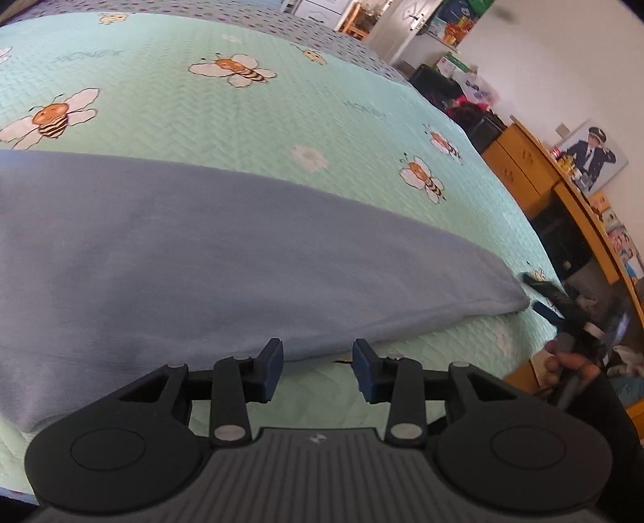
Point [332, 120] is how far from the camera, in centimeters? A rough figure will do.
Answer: Its depth is about 44cm.
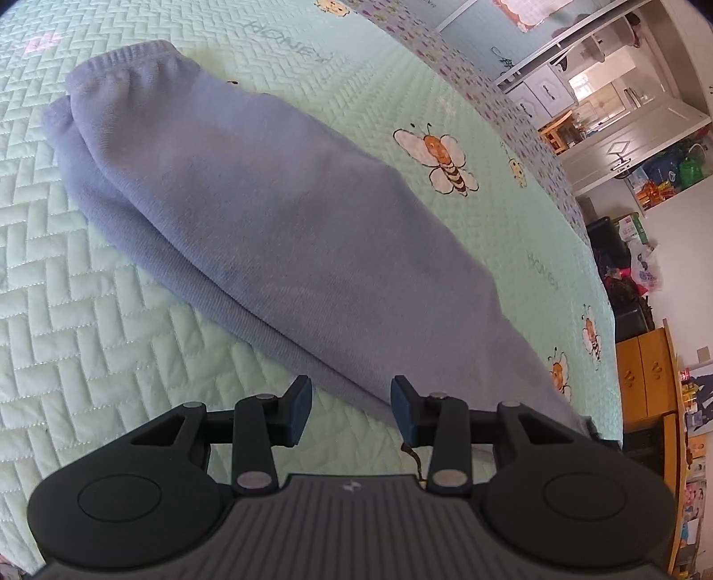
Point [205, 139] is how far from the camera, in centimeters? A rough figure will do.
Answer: Its depth is about 19cm.
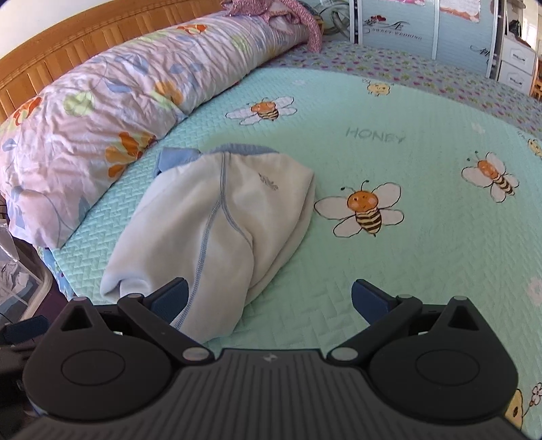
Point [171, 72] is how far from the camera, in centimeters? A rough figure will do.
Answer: Its depth is about 55cm.
